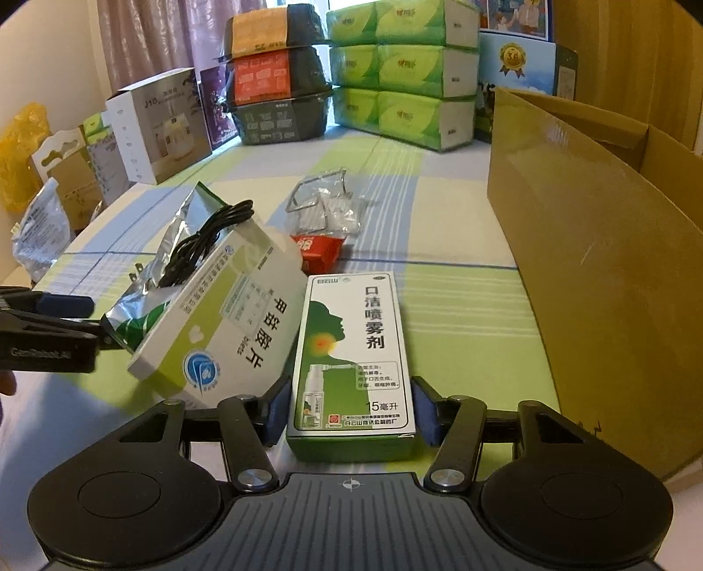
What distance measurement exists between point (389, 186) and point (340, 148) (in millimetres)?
169

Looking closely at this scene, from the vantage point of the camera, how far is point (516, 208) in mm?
239

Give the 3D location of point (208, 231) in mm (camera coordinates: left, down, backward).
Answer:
(90, -46, -191)

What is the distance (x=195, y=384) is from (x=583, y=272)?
0.194 meters

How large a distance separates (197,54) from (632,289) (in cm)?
172.3

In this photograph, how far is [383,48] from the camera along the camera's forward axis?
39.8 centimetres

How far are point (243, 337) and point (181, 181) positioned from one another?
16.75 inches

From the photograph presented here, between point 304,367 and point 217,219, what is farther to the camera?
point 217,219

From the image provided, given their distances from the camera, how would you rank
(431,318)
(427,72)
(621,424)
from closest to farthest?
(621,424), (431,318), (427,72)

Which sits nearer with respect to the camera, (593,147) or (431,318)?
(593,147)

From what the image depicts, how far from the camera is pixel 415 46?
0.356 meters

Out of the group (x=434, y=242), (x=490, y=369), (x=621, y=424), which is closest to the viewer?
(x=621, y=424)

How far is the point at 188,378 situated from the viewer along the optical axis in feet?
0.429

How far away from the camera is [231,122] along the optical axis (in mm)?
578

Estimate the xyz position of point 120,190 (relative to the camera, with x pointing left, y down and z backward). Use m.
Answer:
(0.854, -0.422, -0.953)

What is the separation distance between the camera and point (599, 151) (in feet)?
0.343

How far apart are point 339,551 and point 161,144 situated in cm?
59.1

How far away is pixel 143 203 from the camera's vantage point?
419 mm

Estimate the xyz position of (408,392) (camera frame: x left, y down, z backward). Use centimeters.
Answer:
(-2.4, 3.6, -13.0)

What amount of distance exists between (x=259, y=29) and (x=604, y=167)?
0.549m

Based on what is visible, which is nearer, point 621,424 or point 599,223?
point 621,424

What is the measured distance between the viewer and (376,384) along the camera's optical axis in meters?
0.134

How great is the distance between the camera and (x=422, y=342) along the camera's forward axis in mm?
204
